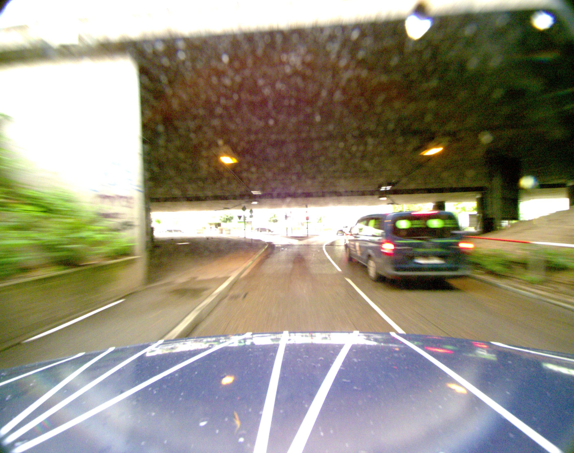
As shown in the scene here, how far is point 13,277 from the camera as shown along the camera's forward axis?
2959 millimetres

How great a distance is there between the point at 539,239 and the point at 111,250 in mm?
11044

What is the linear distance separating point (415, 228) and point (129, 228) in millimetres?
6276

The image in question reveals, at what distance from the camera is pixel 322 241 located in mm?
20684

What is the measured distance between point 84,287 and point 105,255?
0.90 meters

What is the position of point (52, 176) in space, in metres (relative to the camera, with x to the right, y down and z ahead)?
(-5.37, -1.15, 4.75)

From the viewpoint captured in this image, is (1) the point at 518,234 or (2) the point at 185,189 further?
(2) the point at 185,189

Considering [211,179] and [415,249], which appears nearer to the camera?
[415,249]

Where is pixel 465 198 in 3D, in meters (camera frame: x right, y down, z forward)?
(22.32, -3.44, 26.15)

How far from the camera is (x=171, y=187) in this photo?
44.8 feet

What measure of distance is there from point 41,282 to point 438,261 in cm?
701

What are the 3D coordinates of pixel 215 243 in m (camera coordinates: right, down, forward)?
(-6.54, 1.55, 19.10)

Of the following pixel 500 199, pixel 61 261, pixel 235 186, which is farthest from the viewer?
pixel 235 186

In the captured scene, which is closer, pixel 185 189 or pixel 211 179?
pixel 211 179

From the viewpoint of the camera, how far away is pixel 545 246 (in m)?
5.32

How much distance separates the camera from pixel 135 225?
4.68 m

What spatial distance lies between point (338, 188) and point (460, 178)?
24.4 ft

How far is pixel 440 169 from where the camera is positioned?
10944 mm

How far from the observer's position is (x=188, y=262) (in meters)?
9.24

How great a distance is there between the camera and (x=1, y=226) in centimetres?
356

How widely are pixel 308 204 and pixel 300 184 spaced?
13182 mm

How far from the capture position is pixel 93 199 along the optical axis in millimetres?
4709

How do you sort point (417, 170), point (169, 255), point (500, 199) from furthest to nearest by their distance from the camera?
point (169, 255)
point (417, 170)
point (500, 199)
